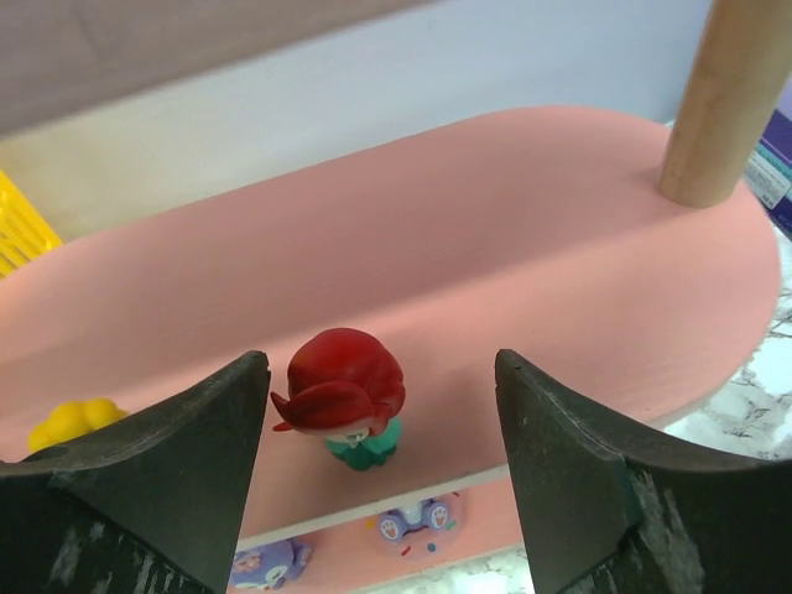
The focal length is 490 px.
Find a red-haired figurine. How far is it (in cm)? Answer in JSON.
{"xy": [344, 401], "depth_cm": 13.0}
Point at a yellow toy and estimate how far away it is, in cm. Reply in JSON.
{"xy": [72, 420], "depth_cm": 13.5}
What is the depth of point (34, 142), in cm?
38.8
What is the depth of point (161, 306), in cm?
22.5
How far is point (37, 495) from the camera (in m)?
0.055
